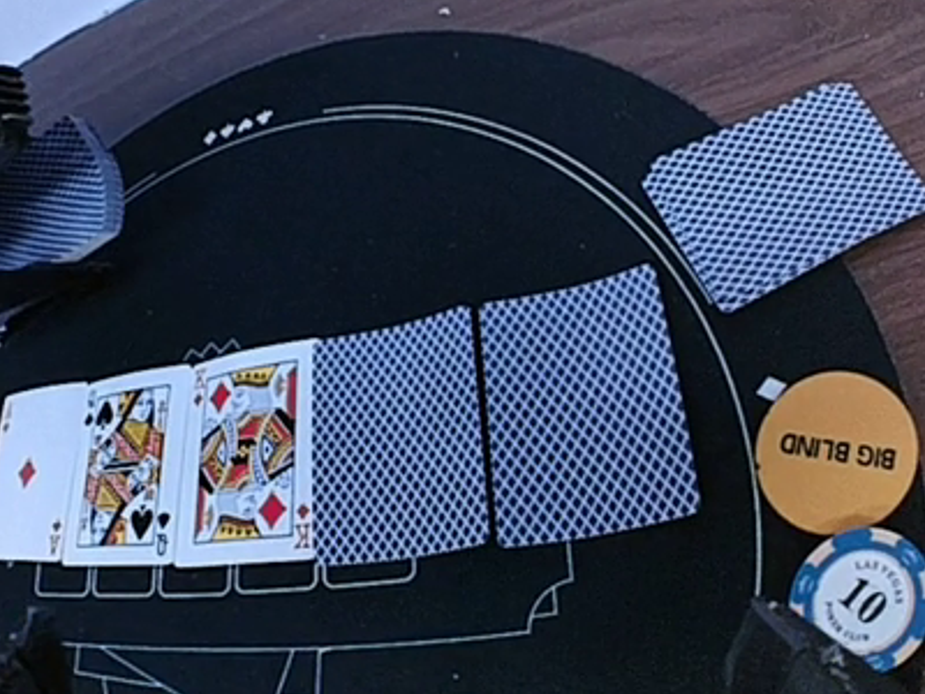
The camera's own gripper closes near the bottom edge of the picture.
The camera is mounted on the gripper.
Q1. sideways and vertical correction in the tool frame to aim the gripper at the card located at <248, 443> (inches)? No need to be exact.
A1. The gripper should go 2in left and 4in down.

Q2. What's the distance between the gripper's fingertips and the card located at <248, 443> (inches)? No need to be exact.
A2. approx 8in

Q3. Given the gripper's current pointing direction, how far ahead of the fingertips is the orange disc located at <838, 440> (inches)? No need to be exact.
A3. 4in from the fingertips.

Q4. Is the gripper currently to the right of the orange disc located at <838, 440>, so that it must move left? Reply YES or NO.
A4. NO

